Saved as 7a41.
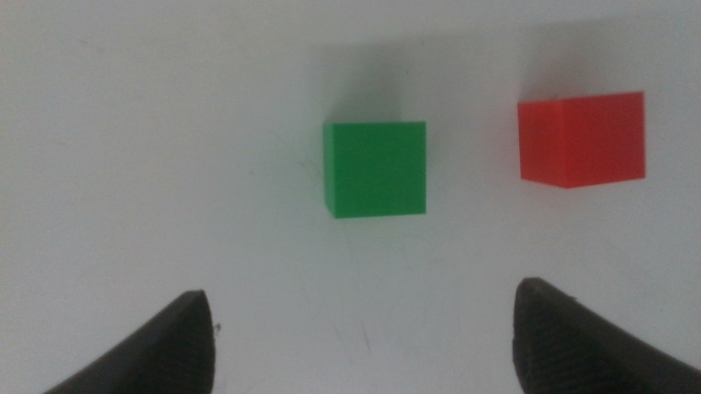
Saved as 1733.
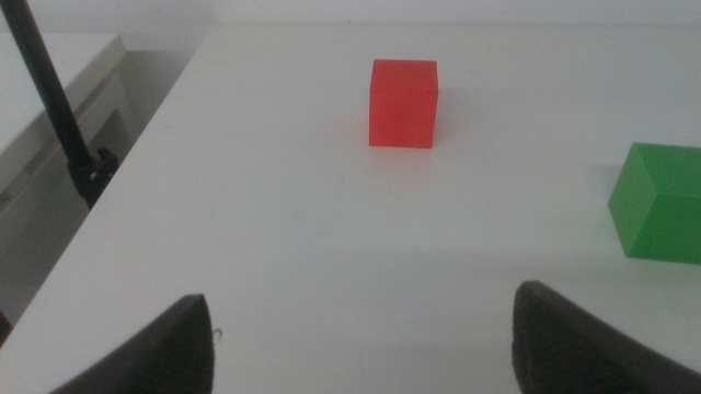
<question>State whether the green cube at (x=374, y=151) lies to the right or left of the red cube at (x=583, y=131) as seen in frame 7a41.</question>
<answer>left</answer>
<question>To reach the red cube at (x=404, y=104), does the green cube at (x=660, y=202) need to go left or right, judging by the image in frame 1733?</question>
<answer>left</answer>
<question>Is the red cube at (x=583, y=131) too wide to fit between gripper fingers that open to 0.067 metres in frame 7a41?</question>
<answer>nope</answer>
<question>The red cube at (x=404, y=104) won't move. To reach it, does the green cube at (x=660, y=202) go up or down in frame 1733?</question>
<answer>up</answer>
